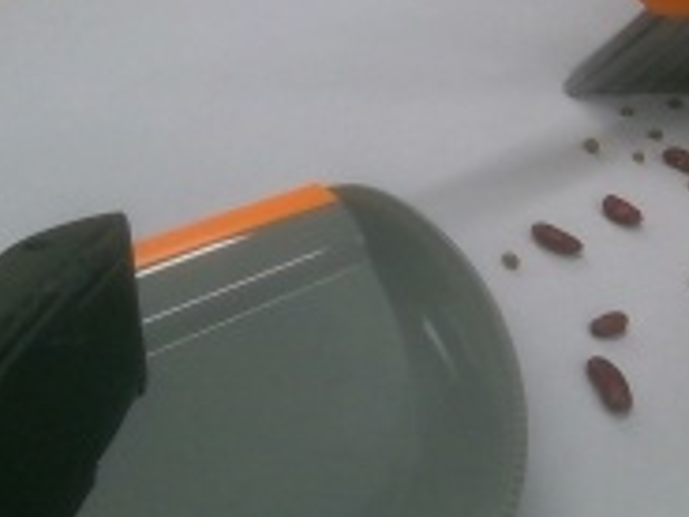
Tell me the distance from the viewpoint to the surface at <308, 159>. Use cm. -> ~28.4cm
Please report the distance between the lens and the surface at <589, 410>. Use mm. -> ~213mm
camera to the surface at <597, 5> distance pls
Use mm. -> ~382mm
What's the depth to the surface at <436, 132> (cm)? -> ~29.9cm
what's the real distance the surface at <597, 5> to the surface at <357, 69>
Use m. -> ~0.138m
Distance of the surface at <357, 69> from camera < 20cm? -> No
